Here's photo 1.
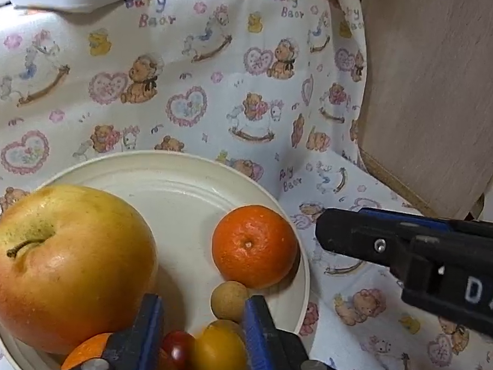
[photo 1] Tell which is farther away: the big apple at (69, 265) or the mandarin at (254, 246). mandarin
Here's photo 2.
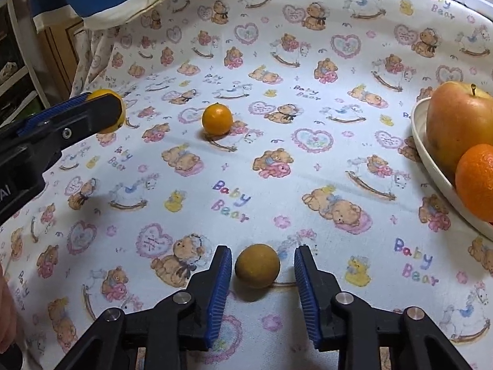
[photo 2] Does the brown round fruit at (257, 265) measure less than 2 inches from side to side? Yes
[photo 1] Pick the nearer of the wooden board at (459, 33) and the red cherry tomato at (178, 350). red cherry tomato
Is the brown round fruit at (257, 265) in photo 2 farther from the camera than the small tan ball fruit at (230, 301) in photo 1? No
